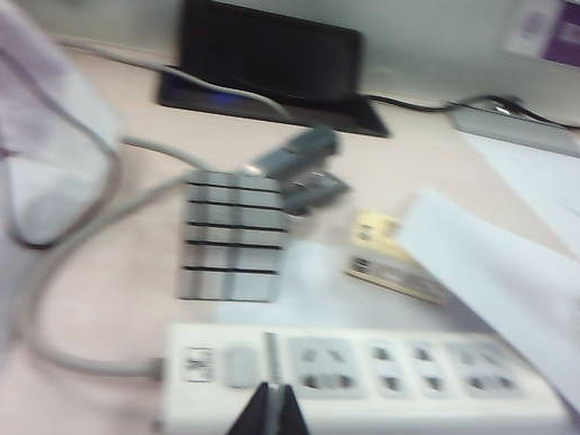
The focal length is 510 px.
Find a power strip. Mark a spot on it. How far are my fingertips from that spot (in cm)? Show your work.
Where the fingertips would meet: at (275, 392), depth ≈ 9.5 cm
Power strip: at (378, 391), depth ≈ 24.1 cm
Forward = object depth − fingertip depth = 24.1 − 9.5 = 14.6 cm
Right of the fingertips ≈ 3.5 cm
Down from the fingertips ≈ 5.8 cm
Straight-line distance = √(forward² + right² + down²) = √(14.6² + 3.5² + 5.8²) = 16.1 cm
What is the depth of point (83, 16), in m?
0.596
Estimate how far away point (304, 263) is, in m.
0.363
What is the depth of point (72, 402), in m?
0.238
